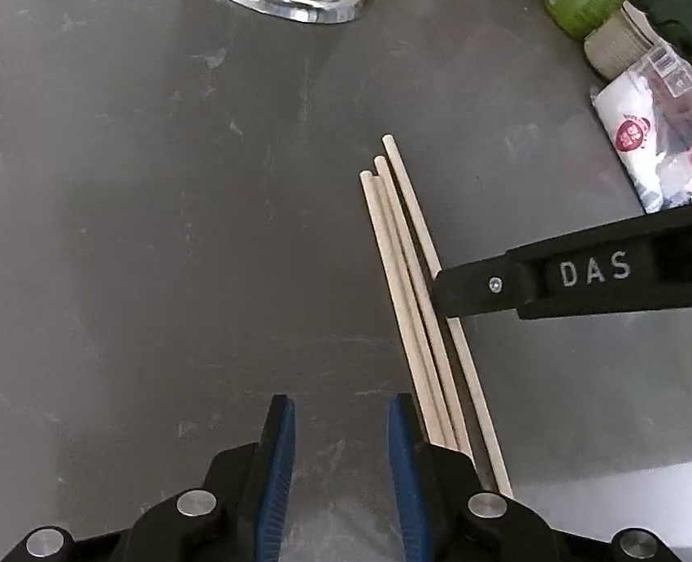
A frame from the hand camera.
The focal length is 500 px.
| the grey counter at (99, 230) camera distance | 15.7 centimetres |
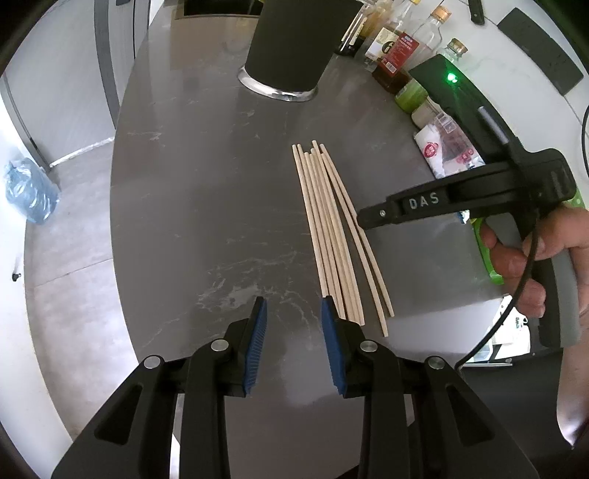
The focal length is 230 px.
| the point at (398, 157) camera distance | 28.7 centimetres |
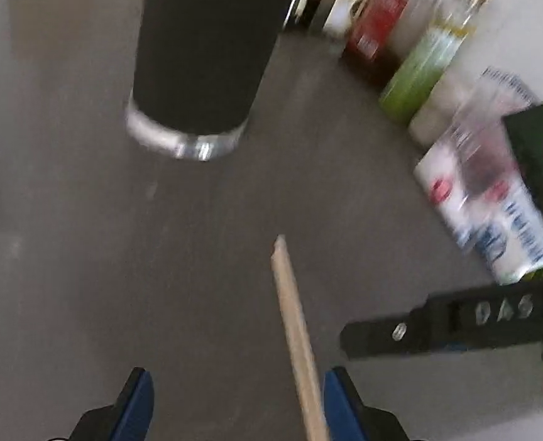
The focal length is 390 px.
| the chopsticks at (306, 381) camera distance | 22.7 centimetres |
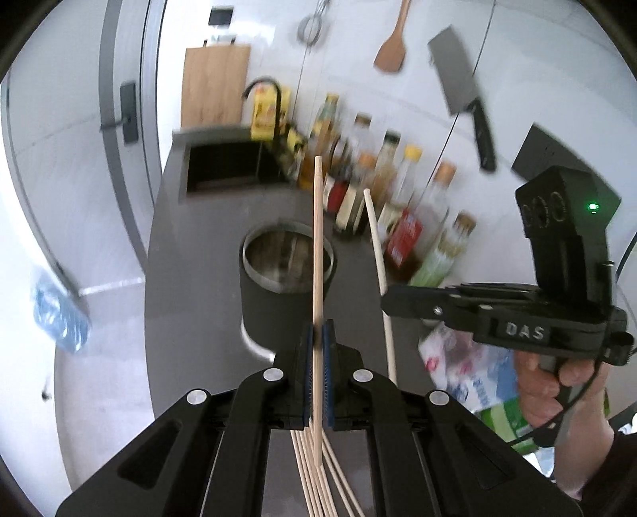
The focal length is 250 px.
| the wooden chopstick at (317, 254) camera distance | 13.6 centimetres |
